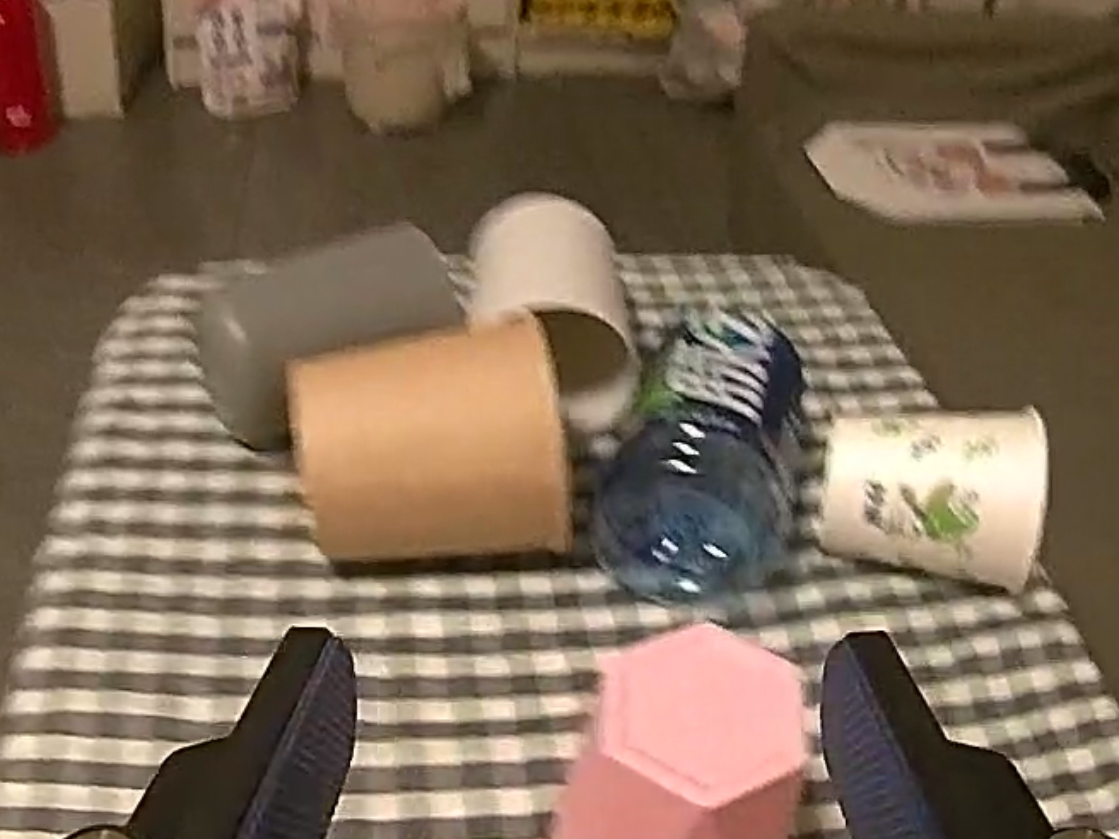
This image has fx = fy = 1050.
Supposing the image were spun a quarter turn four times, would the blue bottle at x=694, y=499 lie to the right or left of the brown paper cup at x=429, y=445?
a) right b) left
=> a
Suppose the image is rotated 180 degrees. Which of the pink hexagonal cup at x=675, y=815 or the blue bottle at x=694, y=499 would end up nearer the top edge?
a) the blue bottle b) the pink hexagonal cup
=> b
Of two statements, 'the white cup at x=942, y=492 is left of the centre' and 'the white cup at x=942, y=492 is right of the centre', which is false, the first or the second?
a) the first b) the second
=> a
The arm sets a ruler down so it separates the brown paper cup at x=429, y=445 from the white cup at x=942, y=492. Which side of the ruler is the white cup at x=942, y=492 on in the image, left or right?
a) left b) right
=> b
